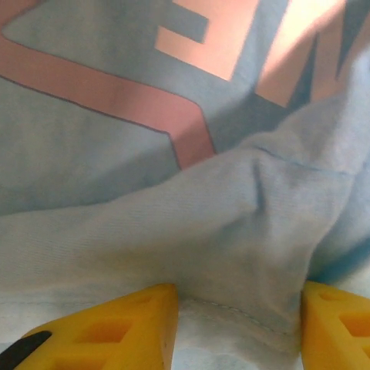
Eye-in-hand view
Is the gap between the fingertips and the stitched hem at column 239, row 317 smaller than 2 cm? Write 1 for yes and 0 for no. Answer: 1
